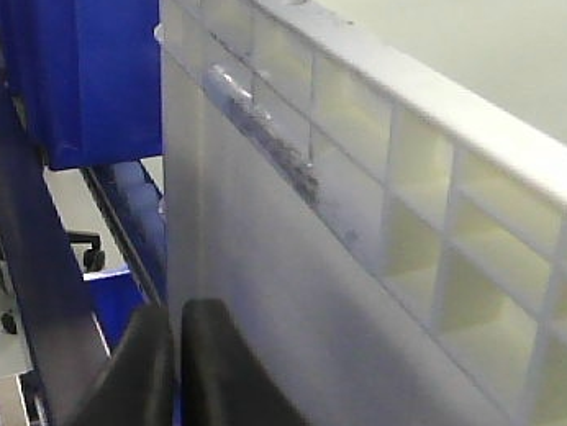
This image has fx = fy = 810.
Is the spot at x=104, y=41 nearer to the point the photo was taken from than the spot at x=423, y=348?
=> No.
How far is the spot at x=190, y=76 to the spot at x=276, y=87?
=> 89 mm.
depth from camera for the spot at x=535, y=328
=> 161 mm.
please estimate depth for the spot at x=190, y=76
=> 318 mm.
How distant is the spot at x=535, y=328 from the spot at x=289, y=28?
=> 100 mm.
